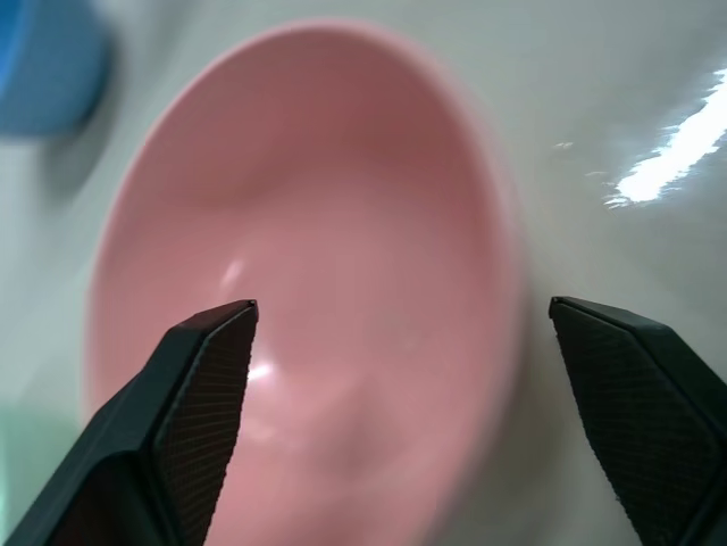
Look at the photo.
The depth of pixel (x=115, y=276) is 0.156 m.
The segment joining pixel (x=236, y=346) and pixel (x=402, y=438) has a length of 0.066 m.
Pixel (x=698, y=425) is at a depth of 0.060 m.
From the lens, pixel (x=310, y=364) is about 0.158 m away.
